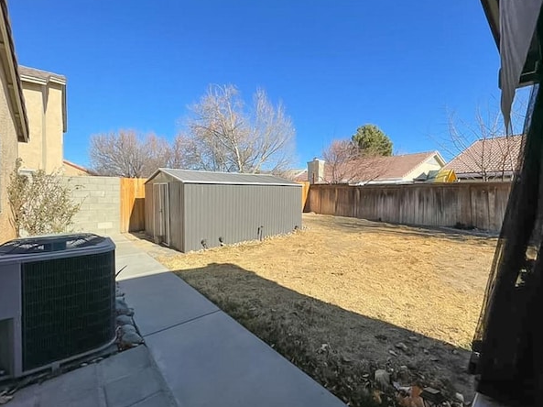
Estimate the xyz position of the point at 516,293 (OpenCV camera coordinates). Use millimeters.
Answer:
(1193, 438, 1301)

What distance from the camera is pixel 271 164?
21487 mm

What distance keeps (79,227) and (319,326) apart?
927 centimetres

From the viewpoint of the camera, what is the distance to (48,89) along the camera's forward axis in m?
11.3

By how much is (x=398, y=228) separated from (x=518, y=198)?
34.9 ft

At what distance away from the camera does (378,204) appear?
13.5 m

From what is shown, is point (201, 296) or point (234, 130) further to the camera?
point (234, 130)

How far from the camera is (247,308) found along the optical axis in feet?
12.0

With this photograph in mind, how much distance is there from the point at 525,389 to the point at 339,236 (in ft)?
27.3

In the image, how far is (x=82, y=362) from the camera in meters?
2.44

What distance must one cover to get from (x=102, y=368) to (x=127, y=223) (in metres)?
9.07

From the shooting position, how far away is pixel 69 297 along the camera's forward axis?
7.74ft

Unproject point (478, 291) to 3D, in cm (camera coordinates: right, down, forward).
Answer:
(337, 143, 436)

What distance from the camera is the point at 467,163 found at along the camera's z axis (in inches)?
572

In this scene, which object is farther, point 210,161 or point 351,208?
point 210,161

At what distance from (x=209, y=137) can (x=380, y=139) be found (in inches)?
567

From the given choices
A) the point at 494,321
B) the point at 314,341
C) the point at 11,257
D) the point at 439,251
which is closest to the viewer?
the point at 494,321

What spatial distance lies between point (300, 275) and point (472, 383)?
3279mm

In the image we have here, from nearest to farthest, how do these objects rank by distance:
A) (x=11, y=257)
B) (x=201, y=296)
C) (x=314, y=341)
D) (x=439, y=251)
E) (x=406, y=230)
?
(x=11, y=257) < (x=314, y=341) < (x=201, y=296) < (x=439, y=251) < (x=406, y=230)

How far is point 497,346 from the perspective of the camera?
136 centimetres

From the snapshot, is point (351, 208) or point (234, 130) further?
point (234, 130)

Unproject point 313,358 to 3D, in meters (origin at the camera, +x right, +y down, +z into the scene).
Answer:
(0.39, 1.45, 2.53)

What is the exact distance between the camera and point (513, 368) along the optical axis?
4.33ft
